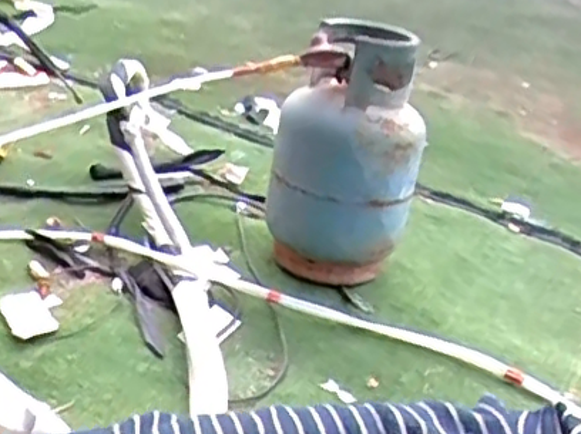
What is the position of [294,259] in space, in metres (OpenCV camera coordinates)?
(0.006, 0.075, 1.416)

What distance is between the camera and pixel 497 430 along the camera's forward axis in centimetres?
29.2

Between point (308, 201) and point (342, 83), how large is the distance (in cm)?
20.1

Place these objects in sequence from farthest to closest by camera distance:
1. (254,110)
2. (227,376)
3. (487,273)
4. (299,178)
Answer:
(254,110) > (487,273) > (299,178) > (227,376)

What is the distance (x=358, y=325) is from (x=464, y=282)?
0.286 metres

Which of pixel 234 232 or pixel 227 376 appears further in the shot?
pixel 234 232

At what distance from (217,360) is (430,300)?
408 mm

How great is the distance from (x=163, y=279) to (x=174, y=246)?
0.101 m

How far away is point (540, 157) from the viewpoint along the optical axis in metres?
2.071

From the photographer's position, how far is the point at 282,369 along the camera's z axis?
1.218m

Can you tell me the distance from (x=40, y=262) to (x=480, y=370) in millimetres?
764

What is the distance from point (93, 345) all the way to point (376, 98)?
0.595 meters

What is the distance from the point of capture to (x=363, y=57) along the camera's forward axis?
126.8 centimetres

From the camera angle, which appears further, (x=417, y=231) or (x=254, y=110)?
(x=254, y=110)

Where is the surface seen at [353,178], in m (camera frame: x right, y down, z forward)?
(0.104, -0.063, 1.322)

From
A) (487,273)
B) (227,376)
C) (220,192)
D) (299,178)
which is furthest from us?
(220,192)

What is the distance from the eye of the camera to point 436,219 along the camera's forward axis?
5.435 ft

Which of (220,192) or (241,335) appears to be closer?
(241,335)

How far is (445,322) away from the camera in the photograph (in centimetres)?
134.2

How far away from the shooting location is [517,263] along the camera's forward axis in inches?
62.01

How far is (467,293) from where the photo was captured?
4.673 feet

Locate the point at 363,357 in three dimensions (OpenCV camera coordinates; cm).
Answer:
(11.2, 21.5, 122.0)

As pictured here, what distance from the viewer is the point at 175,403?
1163 mm
